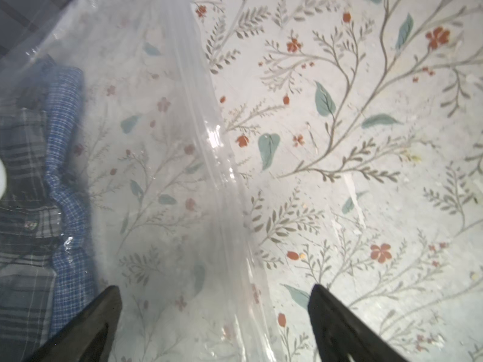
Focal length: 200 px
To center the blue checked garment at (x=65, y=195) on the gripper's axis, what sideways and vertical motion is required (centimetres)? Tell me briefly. Go 16.0 centimetres to the left and 2.4 centimetres down.
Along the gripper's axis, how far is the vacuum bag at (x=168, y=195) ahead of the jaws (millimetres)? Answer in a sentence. The fingertips would draw even with the vacuum bag at (x=168, y=195) after a forward move of 120 millimetres.
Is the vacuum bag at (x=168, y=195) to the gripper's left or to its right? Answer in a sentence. In this image, the vacuum bag at (x=168, y=195) sits on the gripper's left.
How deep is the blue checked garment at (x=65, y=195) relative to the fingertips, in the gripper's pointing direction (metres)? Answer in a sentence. The blue checked garment at (x=65, y=195) lies ahead of the gripper tips, along the gripper axis, by 0.126 metres.
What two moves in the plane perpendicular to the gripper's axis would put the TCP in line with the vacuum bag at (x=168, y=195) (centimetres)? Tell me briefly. Move 4.7 centimetres to the left and 2.0 centimetres down.
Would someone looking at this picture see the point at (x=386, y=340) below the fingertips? Yes.
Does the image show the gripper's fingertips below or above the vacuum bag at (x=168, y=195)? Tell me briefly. The gripper's fingertips appear below the vacuum bag at (x=168, y=195) in the image.
